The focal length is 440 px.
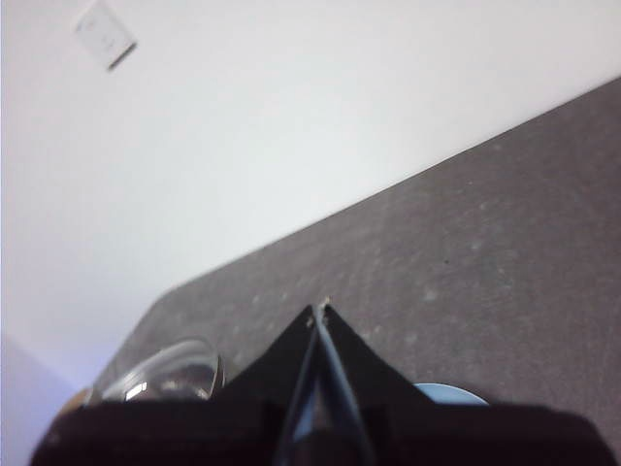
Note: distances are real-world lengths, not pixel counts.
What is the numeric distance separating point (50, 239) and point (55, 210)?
101mm

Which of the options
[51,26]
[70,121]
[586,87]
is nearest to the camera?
[586,87]

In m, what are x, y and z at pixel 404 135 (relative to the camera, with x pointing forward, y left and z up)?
(0.774, -0.152, 0.170)

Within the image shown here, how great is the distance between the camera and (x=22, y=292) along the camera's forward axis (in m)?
1.235

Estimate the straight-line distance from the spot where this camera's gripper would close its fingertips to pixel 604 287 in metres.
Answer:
0.365

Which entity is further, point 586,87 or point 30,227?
point 30,227

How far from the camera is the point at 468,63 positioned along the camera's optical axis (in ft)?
2.256

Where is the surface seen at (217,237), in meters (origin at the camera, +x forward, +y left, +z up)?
(0.994, 0.228, -0.013)

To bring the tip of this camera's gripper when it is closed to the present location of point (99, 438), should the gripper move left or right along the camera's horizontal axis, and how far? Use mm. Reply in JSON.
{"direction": "left", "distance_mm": 26}

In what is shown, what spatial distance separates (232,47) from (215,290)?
19.11 inches

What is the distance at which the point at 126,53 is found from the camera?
79.0cm

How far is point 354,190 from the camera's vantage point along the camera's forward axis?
85.7cm

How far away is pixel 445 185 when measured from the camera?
2.307 feet

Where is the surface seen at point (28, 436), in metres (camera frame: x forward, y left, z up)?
(1.271, 0.845, -0.598)

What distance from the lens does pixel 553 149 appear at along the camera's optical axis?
23.67 inches

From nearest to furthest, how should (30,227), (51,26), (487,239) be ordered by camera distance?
(487,239), (51,26), (30,227)

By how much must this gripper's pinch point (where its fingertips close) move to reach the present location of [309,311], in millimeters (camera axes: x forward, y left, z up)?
(-12, 2, 4)

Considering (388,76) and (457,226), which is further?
(388,76)

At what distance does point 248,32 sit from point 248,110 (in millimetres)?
132

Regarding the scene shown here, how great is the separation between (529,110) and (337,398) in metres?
0.738

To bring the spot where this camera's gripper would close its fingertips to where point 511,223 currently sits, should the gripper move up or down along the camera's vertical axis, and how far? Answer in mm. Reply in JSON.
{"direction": "up", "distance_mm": 35}

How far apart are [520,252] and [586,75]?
36.1cm

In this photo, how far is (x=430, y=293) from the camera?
0.526 meters

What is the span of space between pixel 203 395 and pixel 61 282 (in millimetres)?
892

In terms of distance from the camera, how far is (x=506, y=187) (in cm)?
59.9

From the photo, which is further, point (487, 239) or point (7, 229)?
point (7, 229)

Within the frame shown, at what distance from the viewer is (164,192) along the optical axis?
948mm
